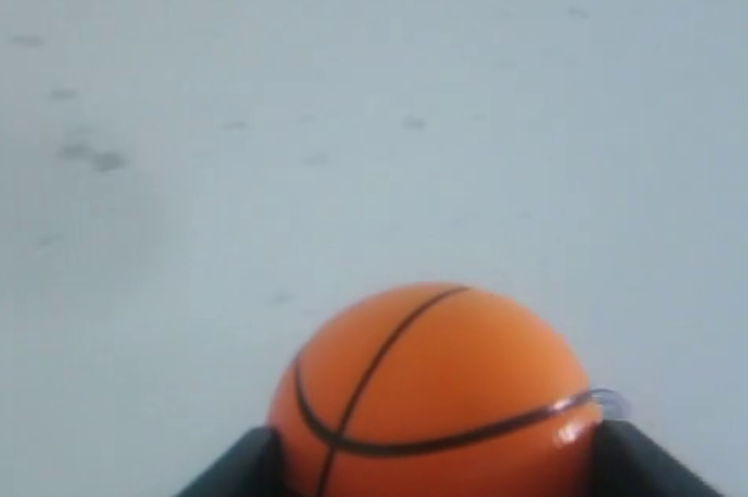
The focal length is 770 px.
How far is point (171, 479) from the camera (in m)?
0.281
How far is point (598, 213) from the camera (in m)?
0.292
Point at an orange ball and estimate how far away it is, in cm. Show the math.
Location: (434, 414)
Endpoints: (282, 448), (586, 487)
Size in the image = √((586 − 282)² + (487 − 448)²) = 306 px
True size ≈ 4.5 cm
Depth = focal length × true size / size in the image = 770 × 4.5 / 306 = 11.3 cm
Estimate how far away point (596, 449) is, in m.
0.114
